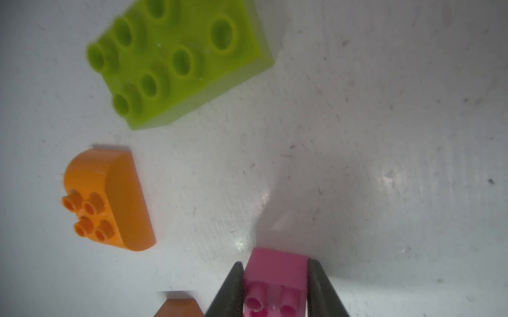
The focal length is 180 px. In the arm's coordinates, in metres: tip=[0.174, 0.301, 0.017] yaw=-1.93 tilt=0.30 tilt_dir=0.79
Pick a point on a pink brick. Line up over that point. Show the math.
Pink brick: at (274, 277)
Where the gripper would land: (274, 267)
Offset right in the picture ≈ 0.002 m
Offset up in the picture ≈ 0.008 m (measured in the arm's xy plane; from this camera angle, the point appears below the landing spot)
Picture right, in the arm's axes = (cos(yaw), sin(yaw)) = (cos(-1.93), sin(-1.93)) = (-0.352, -0.936)
Picture up, in the arm's axes = (-sin(yaw), cos(yaw)) = (0.936, -0.352)
Move = offset right * picture right + offset up * picture up = 0.002 * (-0.352, -0.936) + 0.008 * (0.936, -0.352) = (0.007, -0.005) m
Goal = tip + move = (0.174, 0.301) + (0.007, -0.005) = (0.181, 0.296) m
Length of the move = sqrt(0.007^2 + (-0.005)^2) = 0.009 m
Lined up before the move (within 0.02 m)? 0.009 < 0.02, so yes
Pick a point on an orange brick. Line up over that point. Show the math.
Orange brick: at (109, 200)
Where the gripper would land: (274, 267)
Offset right in the picture ≈ -0.088 m
Offset up in the picture ≈ 0.031 m
Picture right, in the arm's axes = (cos(yaw), sin(yaw)) = (cos(-1.93), sin(-1.93)) = (-0.352, -0.936)
Picture up, in the arm's axes = (-sin(yaw), cos(yaw)) = (0.936, -0.352)
Move = offset right * picture right + offset up * picture up = -0.088 * (-0.352, -0.936) + 0.031 * (0.936, -0.352) = (0.060, 0.071) m
Goal = tip + move = (0.174, 0.301) + (0.060, 0.071) = (0.234, 0.372) m
Length of the move = sqrt(0.060^2 + 0.071^2) = 0.093 m
Lined up before the move (within 0.02 m)? 0.093 >= 0.02, so no
